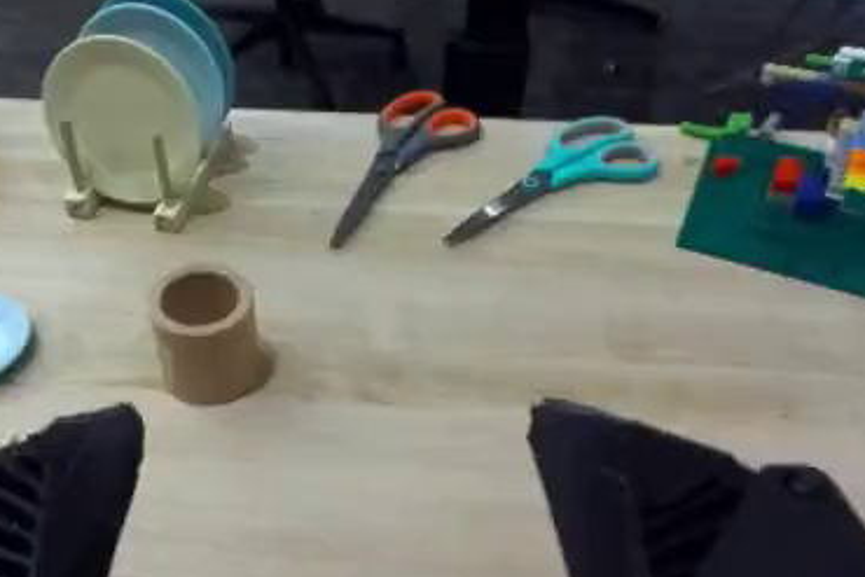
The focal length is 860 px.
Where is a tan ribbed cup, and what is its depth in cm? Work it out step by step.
Pixel: (204, 314)
Edge pixels: (196, 267), (224, 400)
Span in the image = sqrt((224 - 196)**2 + (400 - 267)**2) = 136 px
Actual span ~ 7.7 cm
Distance = focal length * actual span / span in the image = 860 * 7.7 / 136 = 48.7 cm
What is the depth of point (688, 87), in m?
2.36
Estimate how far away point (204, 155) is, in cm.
63.5
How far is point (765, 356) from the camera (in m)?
0.52
